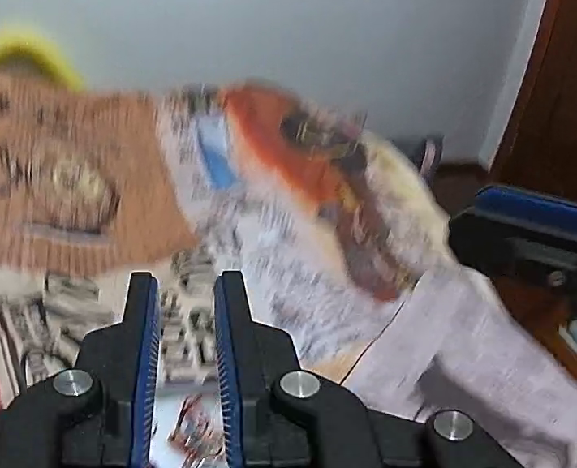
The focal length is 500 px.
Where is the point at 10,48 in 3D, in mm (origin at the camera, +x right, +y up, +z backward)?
(-758, 504, -1147)

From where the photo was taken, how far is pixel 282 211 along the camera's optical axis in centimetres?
61.7

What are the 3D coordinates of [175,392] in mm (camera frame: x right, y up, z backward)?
(-77, -116, -341)

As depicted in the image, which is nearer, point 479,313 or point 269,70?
point 479,313

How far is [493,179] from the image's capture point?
2.303 meters

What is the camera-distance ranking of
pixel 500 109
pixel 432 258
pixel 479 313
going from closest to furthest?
pixel 479 313, pixel 432 258, pixel 500 109

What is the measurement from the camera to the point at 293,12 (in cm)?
150.5

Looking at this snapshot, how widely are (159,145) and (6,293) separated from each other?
0.387 metres

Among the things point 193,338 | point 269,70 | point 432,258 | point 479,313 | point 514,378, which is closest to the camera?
point 193,338

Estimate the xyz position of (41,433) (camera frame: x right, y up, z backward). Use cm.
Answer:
(-3.7, -3.3, -6.7)

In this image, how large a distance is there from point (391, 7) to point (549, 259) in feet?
5.774

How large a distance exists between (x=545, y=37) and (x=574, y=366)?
4.675 feet

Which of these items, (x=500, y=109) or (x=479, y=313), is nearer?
(x=479, y=313)

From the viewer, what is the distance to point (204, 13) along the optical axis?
137.9 centimetres

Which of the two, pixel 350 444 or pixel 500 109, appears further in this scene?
pixel 500 109

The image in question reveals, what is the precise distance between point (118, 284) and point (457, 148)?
2098 millimetres

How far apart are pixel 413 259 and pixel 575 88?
1.679 m

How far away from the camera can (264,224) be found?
0.573m

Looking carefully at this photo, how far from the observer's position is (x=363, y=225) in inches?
28.69

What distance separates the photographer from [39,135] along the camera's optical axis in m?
0.579

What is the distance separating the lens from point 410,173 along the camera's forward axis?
854mm

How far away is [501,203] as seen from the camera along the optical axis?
16.6 centimetres

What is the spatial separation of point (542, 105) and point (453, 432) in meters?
2.298
